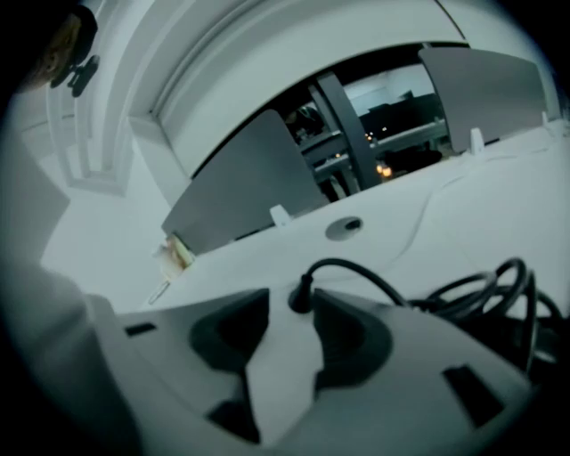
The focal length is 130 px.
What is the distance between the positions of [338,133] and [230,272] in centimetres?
62.9

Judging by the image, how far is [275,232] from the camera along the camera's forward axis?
0.352 metres

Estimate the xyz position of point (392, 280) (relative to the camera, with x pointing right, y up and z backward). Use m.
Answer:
(0.099, -0.052, -0.103)

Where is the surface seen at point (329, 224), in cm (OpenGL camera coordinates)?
(8.0, 0.2, -24.5)

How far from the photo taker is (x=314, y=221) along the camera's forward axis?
0.291 m

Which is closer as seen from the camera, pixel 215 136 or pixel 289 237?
pixel 289 237

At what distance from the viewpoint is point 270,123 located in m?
0.236

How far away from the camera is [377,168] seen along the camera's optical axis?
0.472 metres

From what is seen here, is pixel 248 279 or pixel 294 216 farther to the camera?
pixel 294 216

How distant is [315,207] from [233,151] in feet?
0.808

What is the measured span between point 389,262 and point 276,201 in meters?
0.270

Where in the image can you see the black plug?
[302,295]

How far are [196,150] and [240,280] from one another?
0.784 metres

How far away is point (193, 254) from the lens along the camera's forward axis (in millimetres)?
615

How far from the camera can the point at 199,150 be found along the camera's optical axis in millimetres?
615

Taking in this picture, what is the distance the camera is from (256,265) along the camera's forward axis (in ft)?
0.845

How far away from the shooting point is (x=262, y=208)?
0.353 m

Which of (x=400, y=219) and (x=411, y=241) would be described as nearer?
(x=411, y=241)
